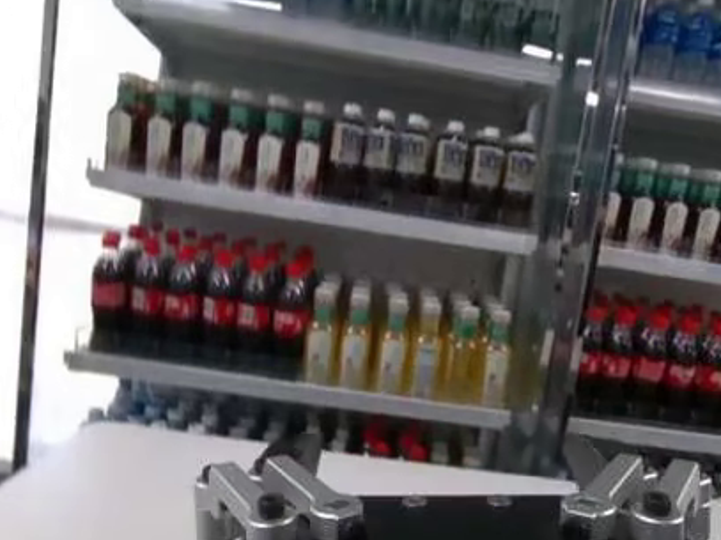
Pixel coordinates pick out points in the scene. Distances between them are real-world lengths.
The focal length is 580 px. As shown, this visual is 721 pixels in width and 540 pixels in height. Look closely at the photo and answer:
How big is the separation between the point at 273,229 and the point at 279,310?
261mm

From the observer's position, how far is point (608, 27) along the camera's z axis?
3.029 feet

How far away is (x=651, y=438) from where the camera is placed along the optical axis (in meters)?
1.10

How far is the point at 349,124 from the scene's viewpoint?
1066mm

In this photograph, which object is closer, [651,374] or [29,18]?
[651,374]

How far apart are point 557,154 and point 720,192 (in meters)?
0.35

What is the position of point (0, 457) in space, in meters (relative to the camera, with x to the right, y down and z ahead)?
(-1.112, 0.584, 1.876)

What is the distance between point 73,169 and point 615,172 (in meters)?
1.39

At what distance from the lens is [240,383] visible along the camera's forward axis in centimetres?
114.2

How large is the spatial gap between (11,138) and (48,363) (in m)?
0.66

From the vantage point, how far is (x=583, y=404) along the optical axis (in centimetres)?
114.8

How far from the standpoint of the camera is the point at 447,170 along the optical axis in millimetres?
1075

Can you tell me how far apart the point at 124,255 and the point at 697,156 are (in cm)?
120.4

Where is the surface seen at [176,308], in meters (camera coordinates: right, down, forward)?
(-0.355, 0.077, 1.164)

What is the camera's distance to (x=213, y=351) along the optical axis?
1.16 metres

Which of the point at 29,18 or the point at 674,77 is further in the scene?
the point at 29,18

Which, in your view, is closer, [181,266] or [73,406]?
[181,266]

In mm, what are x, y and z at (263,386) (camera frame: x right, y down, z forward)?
(-187, 227, 1141)

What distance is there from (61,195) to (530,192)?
1265 millimetres

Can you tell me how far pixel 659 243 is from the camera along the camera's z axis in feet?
3.59

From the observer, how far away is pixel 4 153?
1774mm
